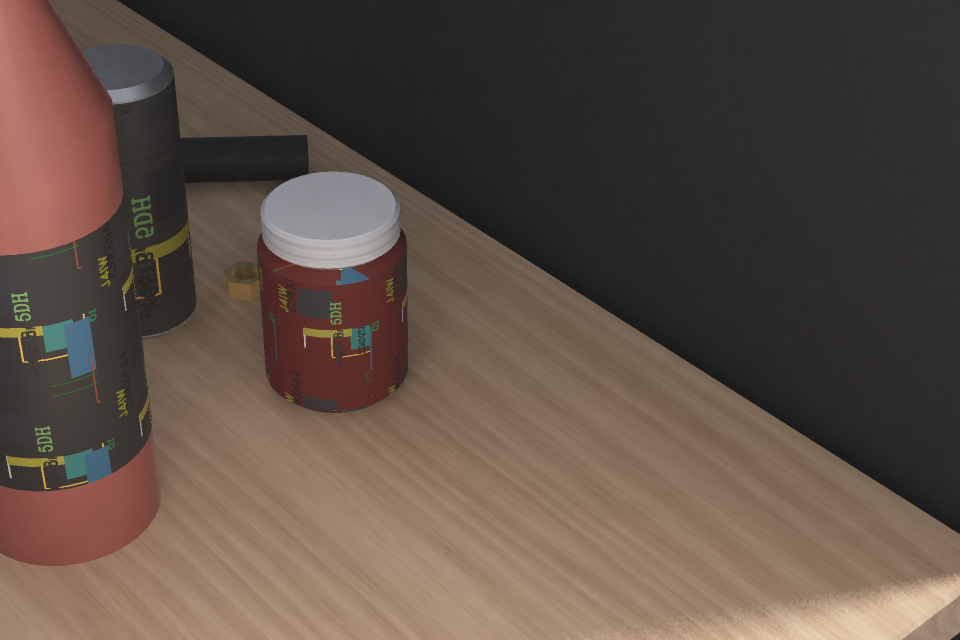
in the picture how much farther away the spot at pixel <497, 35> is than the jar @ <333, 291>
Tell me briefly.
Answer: Roughly 12.3 cm.
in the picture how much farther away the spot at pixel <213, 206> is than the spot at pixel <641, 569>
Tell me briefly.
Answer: Roughly 22.3 cm.
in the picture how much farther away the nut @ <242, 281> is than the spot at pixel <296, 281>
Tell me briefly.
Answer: Roughly 11.3 cm.
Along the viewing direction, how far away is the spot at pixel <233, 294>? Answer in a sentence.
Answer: I'd estimate 83.7 cm.
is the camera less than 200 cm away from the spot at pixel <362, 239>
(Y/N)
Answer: Y
